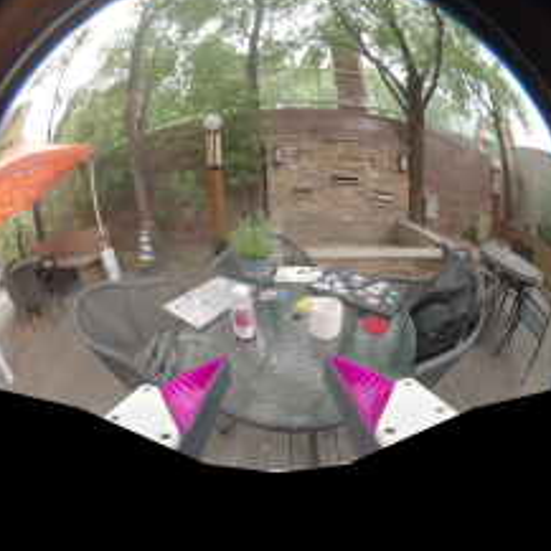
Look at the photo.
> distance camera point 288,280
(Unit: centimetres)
97
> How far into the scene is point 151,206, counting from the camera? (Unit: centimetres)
298
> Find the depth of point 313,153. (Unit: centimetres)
299
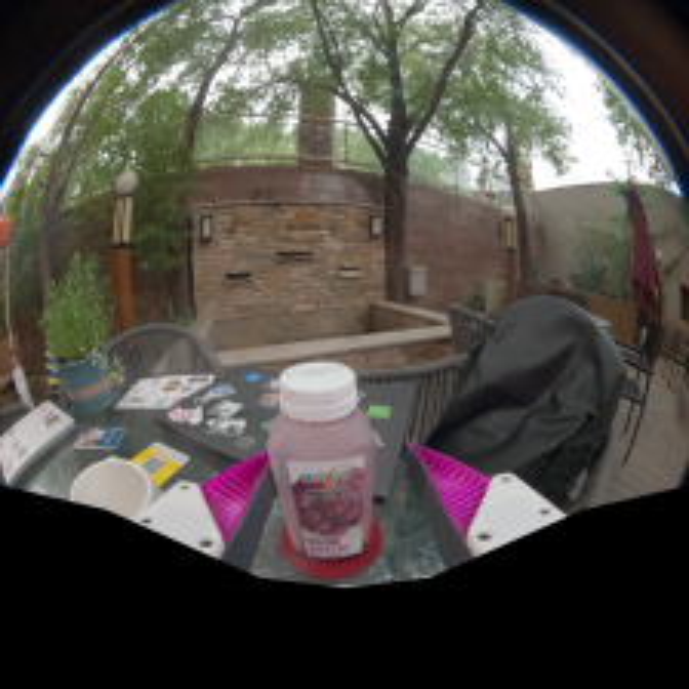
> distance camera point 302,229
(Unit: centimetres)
315
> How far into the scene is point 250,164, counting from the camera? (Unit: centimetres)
263
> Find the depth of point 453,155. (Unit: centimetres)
341
